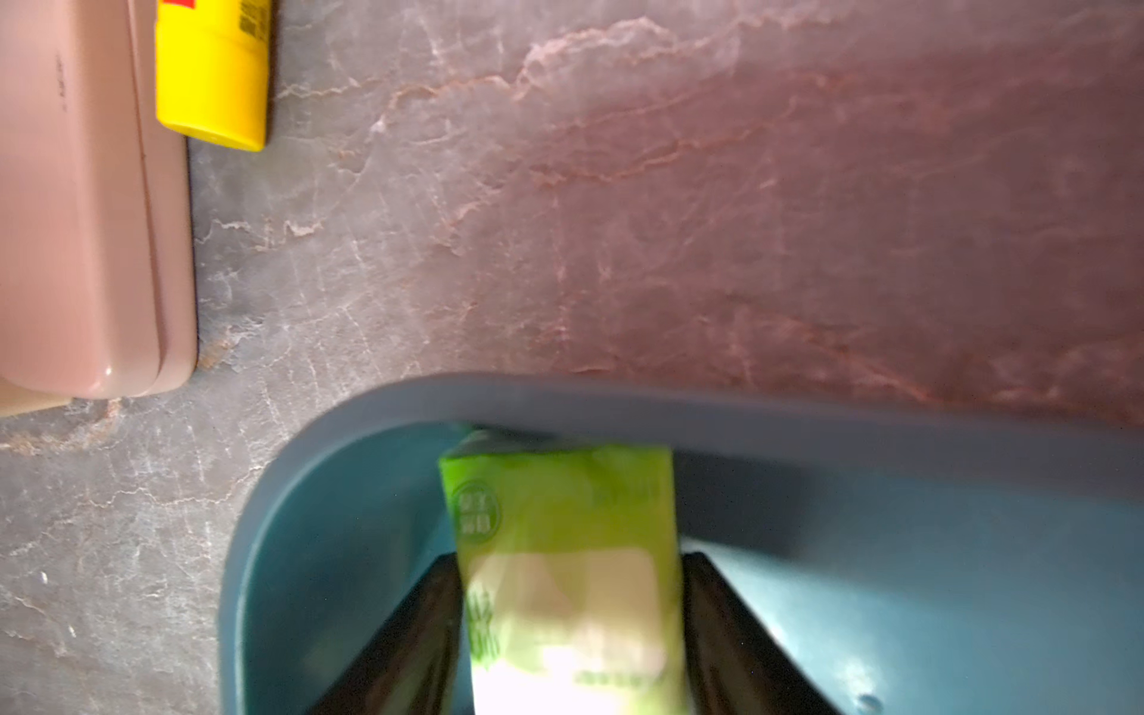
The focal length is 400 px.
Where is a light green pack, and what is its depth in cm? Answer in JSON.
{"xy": [562, 512], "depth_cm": 8.4}
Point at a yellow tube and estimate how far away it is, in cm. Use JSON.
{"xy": [212, 36], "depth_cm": 11.2}
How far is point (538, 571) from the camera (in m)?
0.085
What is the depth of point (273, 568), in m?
0.067
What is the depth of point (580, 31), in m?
0.105
